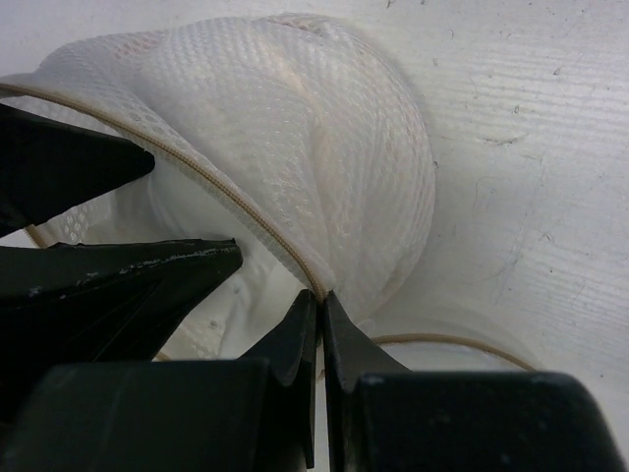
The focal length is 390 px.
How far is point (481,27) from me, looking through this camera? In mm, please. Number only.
163
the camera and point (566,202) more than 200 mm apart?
no
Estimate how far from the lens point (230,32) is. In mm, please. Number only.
156
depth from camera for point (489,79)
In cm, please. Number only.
16.6
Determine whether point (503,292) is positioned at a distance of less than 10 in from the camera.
yes
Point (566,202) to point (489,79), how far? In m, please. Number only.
0.062
